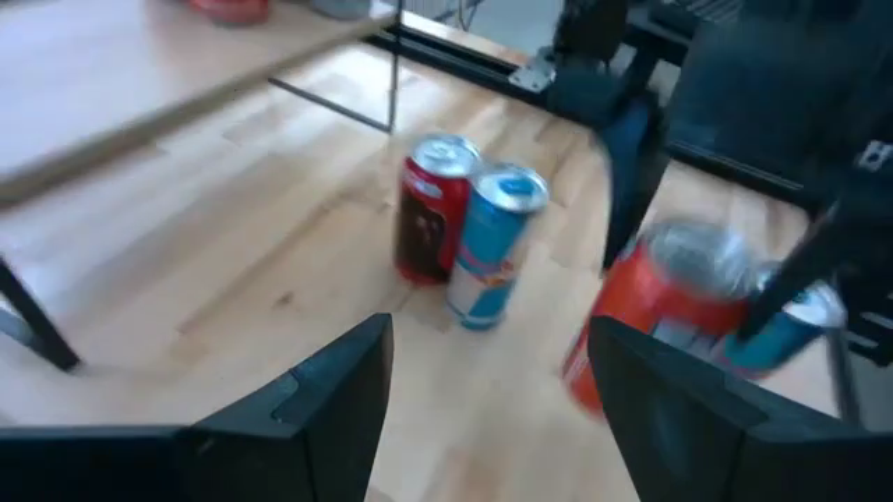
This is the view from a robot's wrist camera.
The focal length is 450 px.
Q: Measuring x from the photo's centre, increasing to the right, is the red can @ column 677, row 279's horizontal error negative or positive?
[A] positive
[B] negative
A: A
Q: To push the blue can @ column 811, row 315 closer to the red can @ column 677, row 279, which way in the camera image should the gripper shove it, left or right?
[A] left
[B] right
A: A
